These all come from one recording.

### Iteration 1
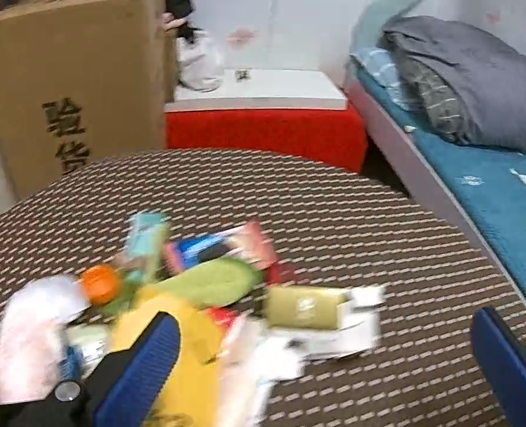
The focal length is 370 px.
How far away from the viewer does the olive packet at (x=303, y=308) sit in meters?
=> approximately 0.232 meters
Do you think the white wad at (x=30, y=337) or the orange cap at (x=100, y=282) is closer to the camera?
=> the white wad
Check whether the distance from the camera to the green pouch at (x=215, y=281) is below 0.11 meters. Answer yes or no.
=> no
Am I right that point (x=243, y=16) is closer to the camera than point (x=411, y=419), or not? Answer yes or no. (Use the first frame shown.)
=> no
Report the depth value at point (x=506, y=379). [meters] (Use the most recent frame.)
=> approximately 0.073 meters

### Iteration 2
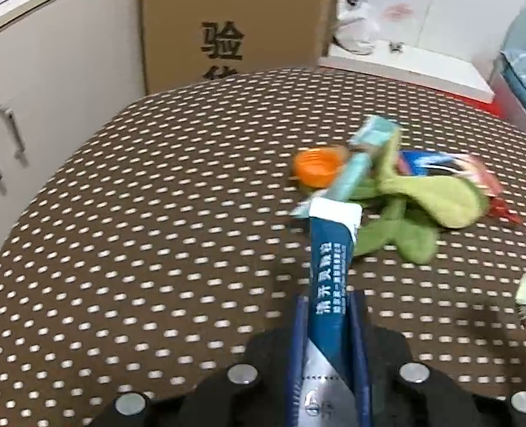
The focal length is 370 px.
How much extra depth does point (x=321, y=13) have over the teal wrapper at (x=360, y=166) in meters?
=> approximately 0.494 meters

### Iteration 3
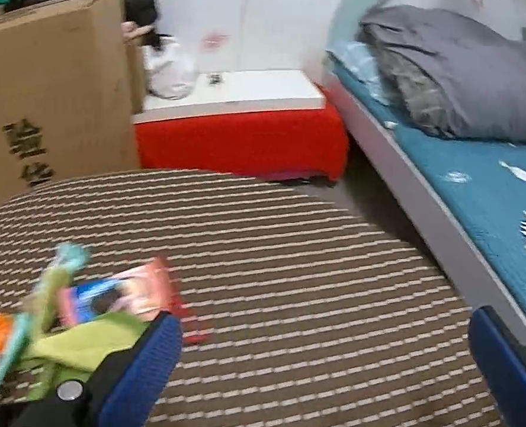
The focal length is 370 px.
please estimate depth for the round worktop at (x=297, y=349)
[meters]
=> approximately 0.237 meters

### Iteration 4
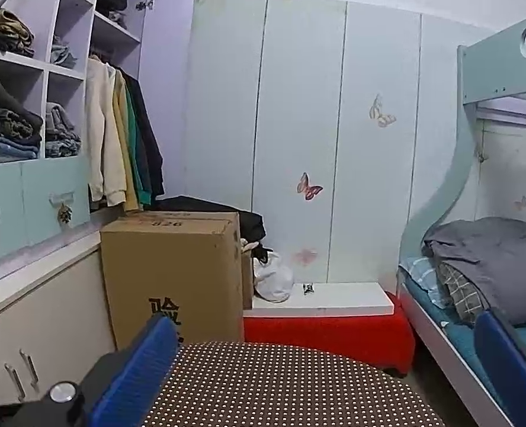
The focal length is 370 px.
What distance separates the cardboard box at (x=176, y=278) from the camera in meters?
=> approximately 1.148 meters
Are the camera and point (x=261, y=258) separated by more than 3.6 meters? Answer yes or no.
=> no
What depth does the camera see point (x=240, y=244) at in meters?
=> approximately 1.439 meters
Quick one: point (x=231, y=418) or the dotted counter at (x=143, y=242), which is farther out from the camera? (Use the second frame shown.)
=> the dotted counter at (x=143, y=242)
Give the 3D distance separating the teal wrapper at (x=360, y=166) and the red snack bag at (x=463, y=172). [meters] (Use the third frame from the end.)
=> approximately 0.085 meters
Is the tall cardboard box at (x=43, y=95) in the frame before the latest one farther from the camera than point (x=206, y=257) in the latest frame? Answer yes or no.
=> no
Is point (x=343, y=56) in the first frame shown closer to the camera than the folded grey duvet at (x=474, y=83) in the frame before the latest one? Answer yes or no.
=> no
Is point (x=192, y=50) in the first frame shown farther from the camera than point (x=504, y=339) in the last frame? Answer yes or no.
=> yes
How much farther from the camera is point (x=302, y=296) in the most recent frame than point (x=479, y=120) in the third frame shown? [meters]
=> 0.725 meters
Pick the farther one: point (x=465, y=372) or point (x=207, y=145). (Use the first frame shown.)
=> point (x=207, y=145)
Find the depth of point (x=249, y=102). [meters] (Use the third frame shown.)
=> approximately 1.239 meters
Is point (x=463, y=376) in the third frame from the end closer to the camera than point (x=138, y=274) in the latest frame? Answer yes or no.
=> yes
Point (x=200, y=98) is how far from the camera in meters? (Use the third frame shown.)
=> approximately 1.240 meters
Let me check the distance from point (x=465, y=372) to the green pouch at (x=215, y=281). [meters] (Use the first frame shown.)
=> approximately 0.205 meters
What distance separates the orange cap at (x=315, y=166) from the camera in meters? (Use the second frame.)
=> approximately 0.237 meters
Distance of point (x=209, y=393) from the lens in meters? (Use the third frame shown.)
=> approximately 0.212 meters
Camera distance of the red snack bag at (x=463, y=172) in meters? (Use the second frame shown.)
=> approximately 0.242 meters
